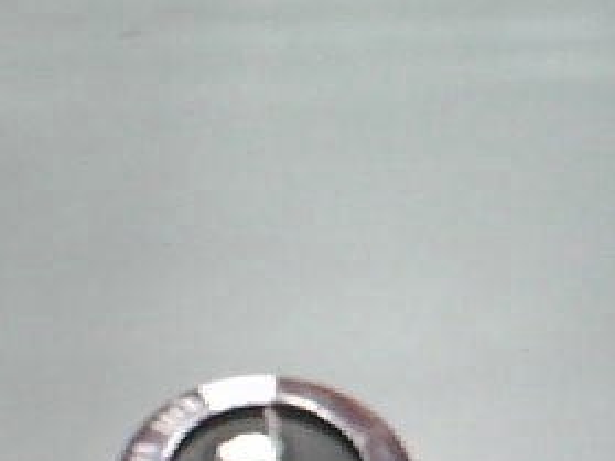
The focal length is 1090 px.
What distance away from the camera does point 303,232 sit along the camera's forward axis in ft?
5.506

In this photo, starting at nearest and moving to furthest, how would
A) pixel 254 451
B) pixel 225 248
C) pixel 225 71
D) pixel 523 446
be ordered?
pixel 254 451
pixel 523 446
pixel 225 248
pixel 225 71

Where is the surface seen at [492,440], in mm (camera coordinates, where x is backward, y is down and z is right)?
(-1400, 269, 237)

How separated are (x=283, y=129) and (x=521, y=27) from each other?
50.9 centimetres

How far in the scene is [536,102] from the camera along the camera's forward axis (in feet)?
6.187

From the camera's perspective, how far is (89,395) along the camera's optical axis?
1463mm

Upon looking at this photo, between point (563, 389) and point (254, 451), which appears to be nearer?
point (254, 451)

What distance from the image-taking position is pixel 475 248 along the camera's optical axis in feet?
5.387

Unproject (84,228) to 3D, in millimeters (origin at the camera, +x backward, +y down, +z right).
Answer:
(-1695, -3, -348)

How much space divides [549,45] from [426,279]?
62.1cm

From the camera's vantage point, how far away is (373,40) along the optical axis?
202.6cm

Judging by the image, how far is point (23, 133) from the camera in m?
1.867

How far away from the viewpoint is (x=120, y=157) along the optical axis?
1816 millimetres

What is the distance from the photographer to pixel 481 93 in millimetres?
1905

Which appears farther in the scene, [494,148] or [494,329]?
[494,148]

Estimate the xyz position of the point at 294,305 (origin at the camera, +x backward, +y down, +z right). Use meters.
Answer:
(-1.570, 0.109, -0.019)

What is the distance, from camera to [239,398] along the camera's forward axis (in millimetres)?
183

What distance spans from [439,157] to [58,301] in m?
0.654

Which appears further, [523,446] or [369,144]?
[369,144]

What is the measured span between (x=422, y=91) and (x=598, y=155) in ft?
1.058

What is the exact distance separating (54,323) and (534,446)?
68.9cm

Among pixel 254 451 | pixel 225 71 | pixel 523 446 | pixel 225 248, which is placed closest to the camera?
pixel 254 451

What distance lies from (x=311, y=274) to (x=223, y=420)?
1.484 metres
